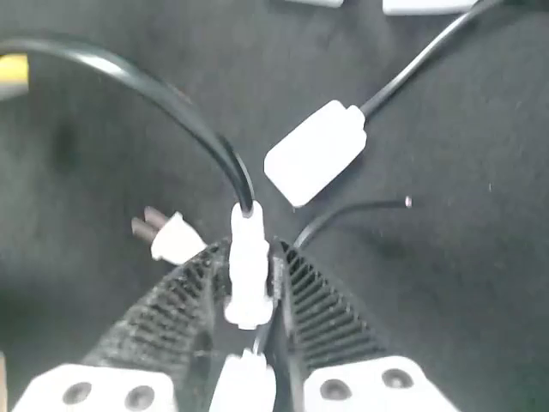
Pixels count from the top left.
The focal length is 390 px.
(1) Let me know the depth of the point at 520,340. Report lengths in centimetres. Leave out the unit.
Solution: 21.5
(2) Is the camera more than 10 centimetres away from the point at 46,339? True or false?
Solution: True.
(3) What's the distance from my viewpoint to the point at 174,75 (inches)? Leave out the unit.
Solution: 8.5
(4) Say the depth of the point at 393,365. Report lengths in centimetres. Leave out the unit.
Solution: 7.5
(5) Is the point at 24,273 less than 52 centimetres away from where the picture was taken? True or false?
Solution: True.
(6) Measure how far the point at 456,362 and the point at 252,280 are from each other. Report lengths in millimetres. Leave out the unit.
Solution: 161
